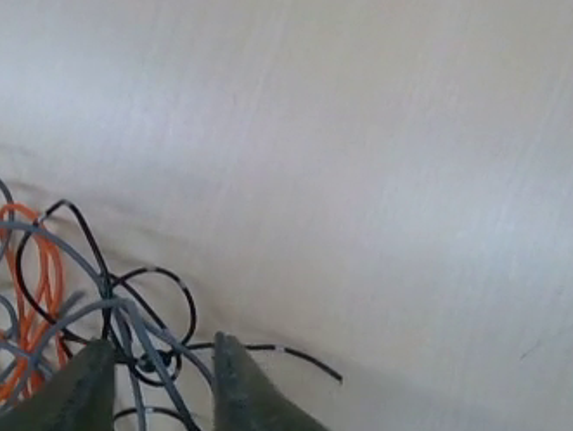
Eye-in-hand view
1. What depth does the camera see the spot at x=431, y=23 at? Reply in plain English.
From the lens, the spot at x=431, y=23 is about 19.6 cm away.
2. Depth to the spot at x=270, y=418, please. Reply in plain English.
The spot at x=270, y=418 has a depth from the camera of 9.5 cm.
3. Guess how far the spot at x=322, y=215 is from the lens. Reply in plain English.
The range from the camera to the spot at x=322, y=215 is 19.6 cm.
